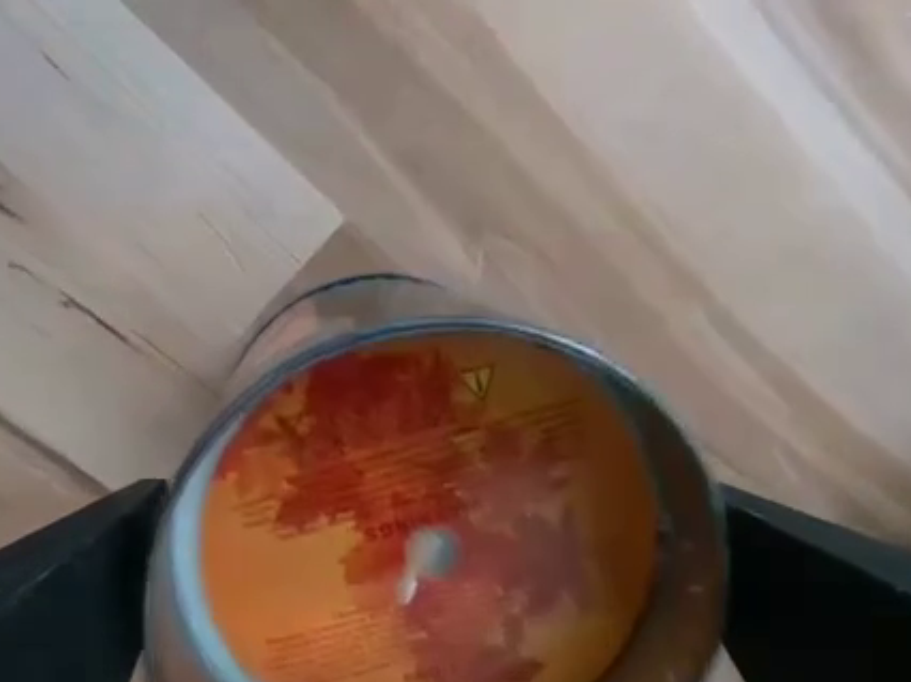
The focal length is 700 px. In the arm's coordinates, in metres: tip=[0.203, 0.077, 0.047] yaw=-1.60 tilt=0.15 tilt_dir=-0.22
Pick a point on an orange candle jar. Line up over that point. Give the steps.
Orange candle jar: pixel (422, 533)
Spot straight below the gripper: (441, 503)
Gap right in the picture ≈ -0.003 m
Gap up in the picture ≈ -0.001 m
Picture right, in the arm's axes = (cos(yaw), sin(yaw)) = (cos(-1.60), sin(-1.60)) = (-0.029, -1.000)
Picture up, in the arm's axes = (-sin(yaw), cos(yaw)) = (1.000, -0.029)
Move = gap right × picture right + gap up × picture up = -0.003 × (-0.029, -1.000) + (-0.001) × (1.000, -0.029) = (-0.001, 0.003) m
Target = tip + move = (0.203, 0.077) + (-0.001, 0.003) = (0.202, 0.080) m
Distance to move = √((-0.001)² + 0.003²) = 0.003 m
Lined up already (within 0.02 m)? 0.003 < 0.02, so yes
